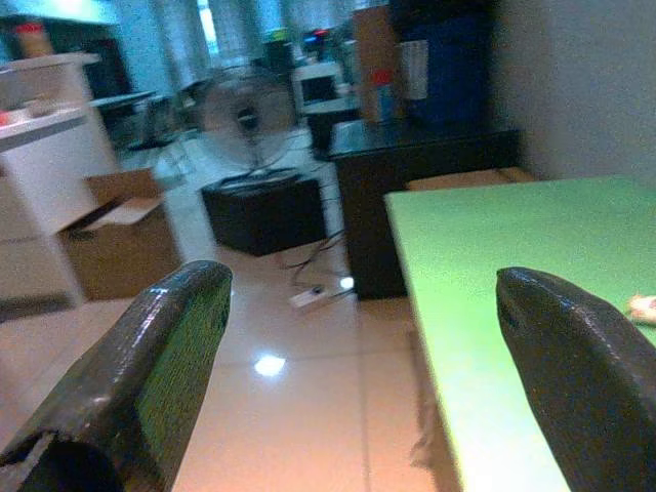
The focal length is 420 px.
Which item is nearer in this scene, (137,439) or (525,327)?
(137,439)

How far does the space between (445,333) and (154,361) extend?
44.0cm

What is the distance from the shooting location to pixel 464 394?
0.395m

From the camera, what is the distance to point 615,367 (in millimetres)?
63

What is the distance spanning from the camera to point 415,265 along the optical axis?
1.962 ft

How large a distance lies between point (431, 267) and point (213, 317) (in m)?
0.530

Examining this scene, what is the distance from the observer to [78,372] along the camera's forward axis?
6.1 cm

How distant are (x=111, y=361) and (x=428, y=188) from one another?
109.1 centimetres

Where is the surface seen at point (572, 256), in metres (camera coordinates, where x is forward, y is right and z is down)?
(0.582, 0.341, 0.012)

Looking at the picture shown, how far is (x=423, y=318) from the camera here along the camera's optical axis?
49.4 cm

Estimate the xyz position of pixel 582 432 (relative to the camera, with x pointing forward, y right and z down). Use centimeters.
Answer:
(7.0, 4.3, 3.1)

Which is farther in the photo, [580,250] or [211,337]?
[580,250]

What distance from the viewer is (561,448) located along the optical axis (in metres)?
0.077

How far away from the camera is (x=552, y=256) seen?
23.10 inches

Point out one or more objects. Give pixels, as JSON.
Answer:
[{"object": "floor fan", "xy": [246, 129]}]

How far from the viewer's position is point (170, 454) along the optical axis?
0.072 metres

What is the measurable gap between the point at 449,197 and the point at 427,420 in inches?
20.00
